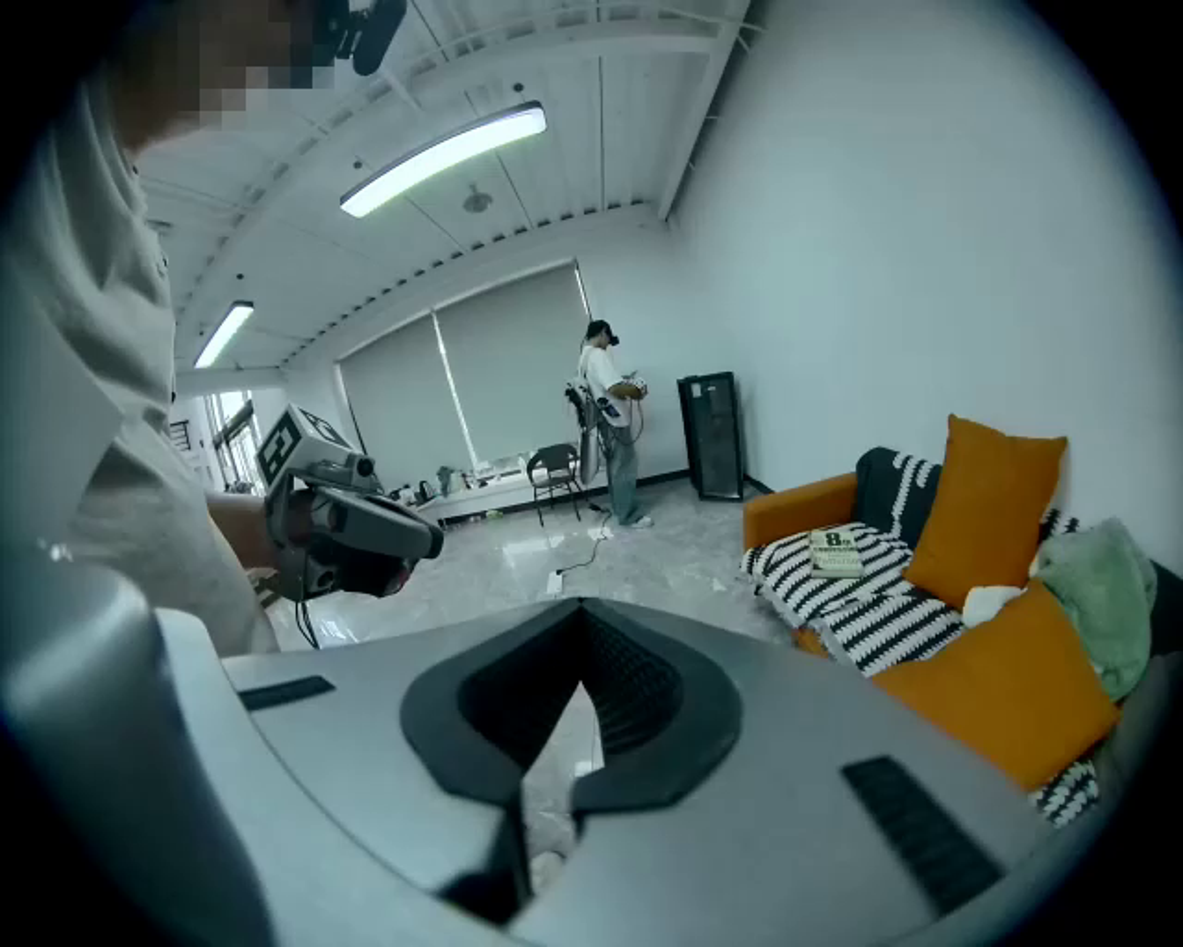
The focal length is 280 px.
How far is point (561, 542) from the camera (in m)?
2.318
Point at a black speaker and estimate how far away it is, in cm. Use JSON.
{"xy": [712, 439], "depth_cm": 222.6}
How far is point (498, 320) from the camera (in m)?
2.883
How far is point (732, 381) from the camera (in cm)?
195.8
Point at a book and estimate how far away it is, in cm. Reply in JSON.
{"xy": [841, 550], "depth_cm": 77.8}
